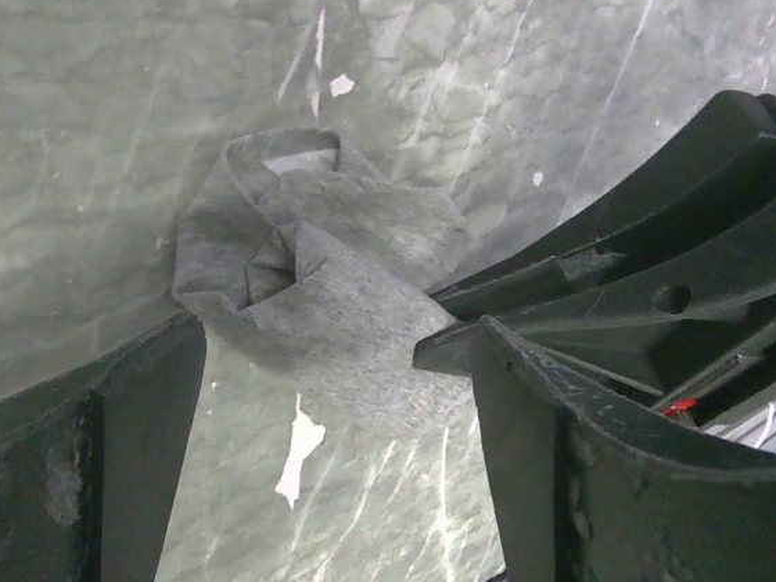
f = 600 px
### Before I do anything, I need to know how wide the grey cloth is. I need it in cm. Number only.
8.7

### From this vantage point, how far off is the grey cloth in cm? Number only.
18.1

